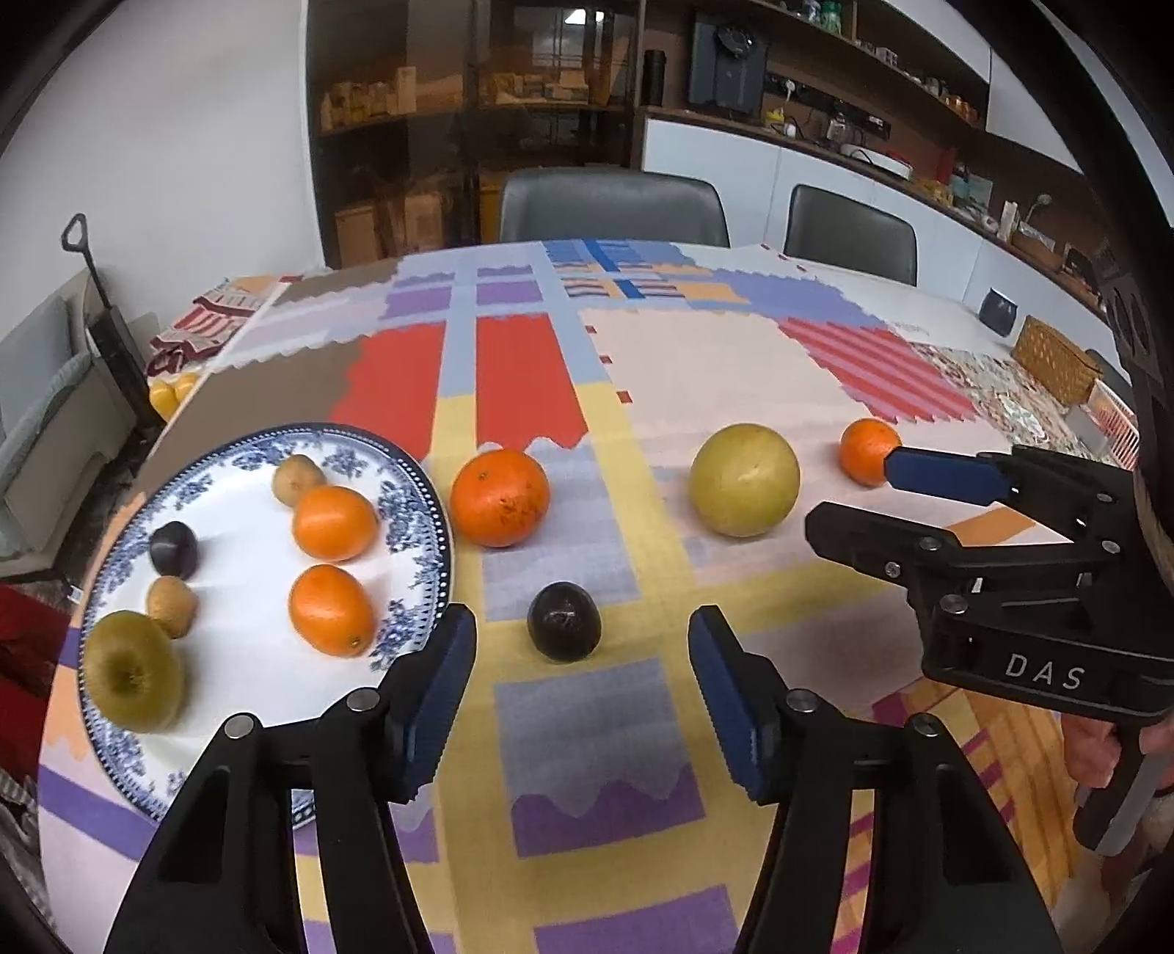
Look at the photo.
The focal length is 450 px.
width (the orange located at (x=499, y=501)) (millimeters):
38
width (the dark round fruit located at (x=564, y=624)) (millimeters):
24
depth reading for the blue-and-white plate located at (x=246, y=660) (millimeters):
134
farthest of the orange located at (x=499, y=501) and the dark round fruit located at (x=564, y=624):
orange
